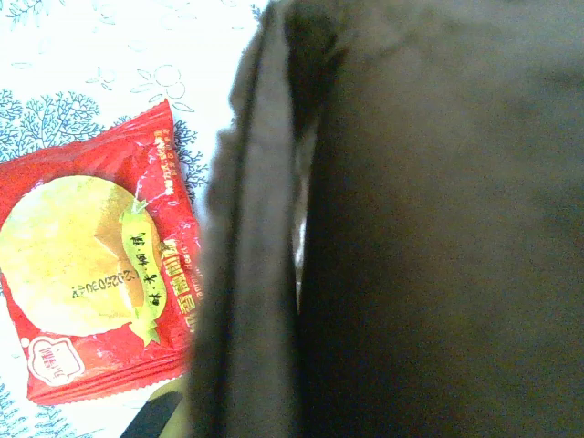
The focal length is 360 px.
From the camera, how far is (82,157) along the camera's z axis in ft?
0.44

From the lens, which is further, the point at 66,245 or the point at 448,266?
the point at 448,266

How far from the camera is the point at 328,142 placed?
0.16 m

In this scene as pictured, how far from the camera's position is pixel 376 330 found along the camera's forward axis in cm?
15.7

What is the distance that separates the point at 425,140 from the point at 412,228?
0.04 metres

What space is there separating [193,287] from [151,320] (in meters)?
0.02

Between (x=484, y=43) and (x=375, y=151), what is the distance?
2.93 inches

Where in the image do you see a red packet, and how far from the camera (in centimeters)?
(91,283), 13.4 centimeters

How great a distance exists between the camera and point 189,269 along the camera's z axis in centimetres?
14.6

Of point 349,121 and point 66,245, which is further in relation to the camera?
point 349,121

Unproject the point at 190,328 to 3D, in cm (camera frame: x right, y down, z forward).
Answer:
(-4.2, 4.4, 14.3)

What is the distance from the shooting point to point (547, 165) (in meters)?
0.17

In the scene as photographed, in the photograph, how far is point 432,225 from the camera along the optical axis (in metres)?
0.16

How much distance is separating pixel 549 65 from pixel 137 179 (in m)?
0.19

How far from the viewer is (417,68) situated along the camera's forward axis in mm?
163

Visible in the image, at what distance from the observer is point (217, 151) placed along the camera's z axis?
155 millimetres

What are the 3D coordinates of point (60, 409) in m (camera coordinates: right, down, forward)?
(-0.098, 0.079, 0.147)

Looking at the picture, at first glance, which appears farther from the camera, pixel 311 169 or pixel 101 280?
pixel 311 169
